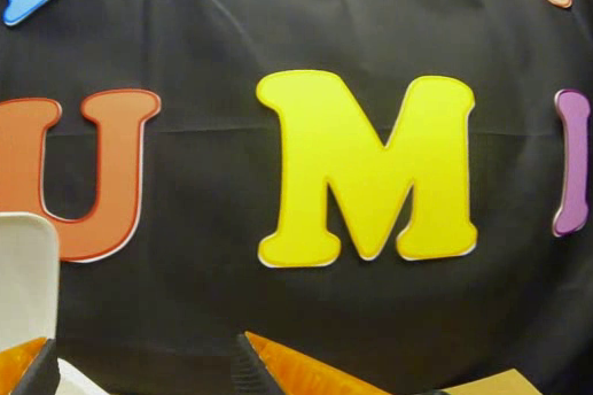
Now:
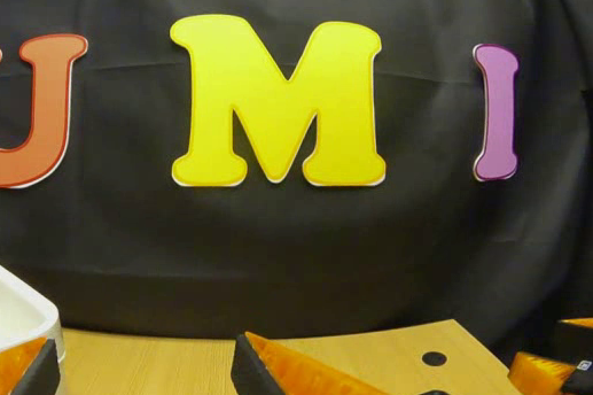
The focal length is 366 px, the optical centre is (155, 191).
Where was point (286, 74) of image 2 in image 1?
[382, 139]
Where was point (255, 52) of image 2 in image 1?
[351, 115]
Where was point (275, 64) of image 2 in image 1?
[372, 128]
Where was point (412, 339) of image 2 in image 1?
[478, 393]
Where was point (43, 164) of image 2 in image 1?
[112, 238]
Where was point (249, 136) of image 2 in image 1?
[343, 210]
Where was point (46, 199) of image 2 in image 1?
[115, 274]
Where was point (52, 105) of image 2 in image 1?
[121, 171]
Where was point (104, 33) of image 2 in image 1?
[177, 88]
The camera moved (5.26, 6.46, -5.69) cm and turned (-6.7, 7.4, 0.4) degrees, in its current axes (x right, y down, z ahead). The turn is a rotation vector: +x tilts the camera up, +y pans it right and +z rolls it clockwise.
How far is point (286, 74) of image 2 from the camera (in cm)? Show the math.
Same point in image 1: (382, 139)
Lens distortion: too large to triangulate
Depth ~ 51.9 cm
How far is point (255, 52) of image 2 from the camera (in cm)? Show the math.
Same point in image 1: (351, 115)
Lens distortion: too large to triangulate
Depth ~ 51.4 cm
